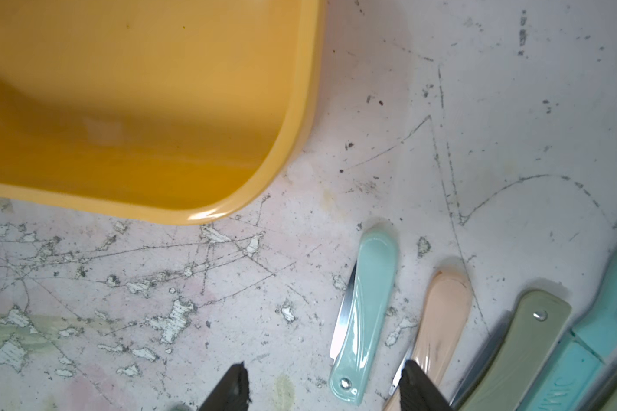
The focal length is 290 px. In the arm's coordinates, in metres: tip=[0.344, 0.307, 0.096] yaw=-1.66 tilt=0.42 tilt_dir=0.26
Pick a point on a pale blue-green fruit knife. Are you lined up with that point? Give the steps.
Pale blue-green fruit knife: at (363, 310)
Going straight down, the gripper lands at: (341, 298)
Gap right in the image ≈ 0.013 m
Gap up in the image ≈ -0.004 m
Image right, in the arm's axes = (cos(yaw), sin(yaw)) = (cos(-1.66), sin(-1.66)) = (-0.089, -0.996)
Image up, in the arm's axes = (-sin(yaw), cos(yaw)) = (0.996, -0.089)
Move = gap right × image right + gap up × image up = 0.013 × (-0.089, -0.996) + (-0.004) × (0.996, -0.089) = (-0.005, -0.013) m
Goal = tip + move = (0.344, 0.307) + (-0.005, -0.013) = (0.339, 0.294) m
Length of the move = √((-0.005)² + (-0.013)²) = 0.014 m
Lined up (within 0.02 m)? 0.014 < 0.02, so yes
